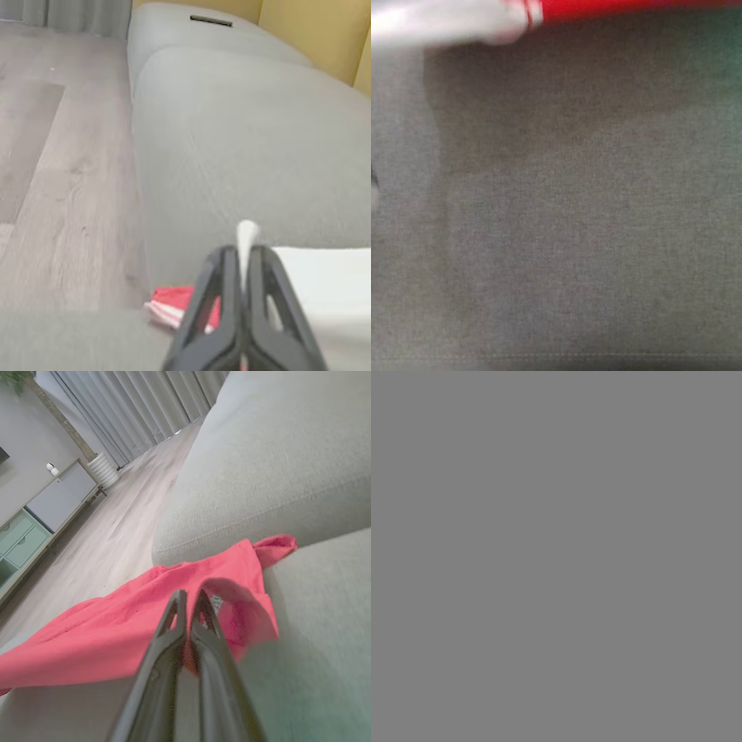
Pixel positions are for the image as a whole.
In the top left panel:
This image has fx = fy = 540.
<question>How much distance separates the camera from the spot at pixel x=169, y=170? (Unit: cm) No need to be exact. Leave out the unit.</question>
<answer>81</answer>
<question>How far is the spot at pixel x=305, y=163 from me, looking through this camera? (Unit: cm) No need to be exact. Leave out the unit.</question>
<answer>70</answer>
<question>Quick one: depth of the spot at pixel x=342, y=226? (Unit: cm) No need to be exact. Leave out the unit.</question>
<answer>57</answer>
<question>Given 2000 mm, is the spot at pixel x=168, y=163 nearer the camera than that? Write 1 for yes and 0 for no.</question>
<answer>1</answer>
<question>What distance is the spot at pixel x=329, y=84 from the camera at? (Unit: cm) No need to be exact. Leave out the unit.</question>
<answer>129</answer>
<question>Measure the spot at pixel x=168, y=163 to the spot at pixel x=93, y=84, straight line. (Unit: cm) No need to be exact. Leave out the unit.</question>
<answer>167</answer>
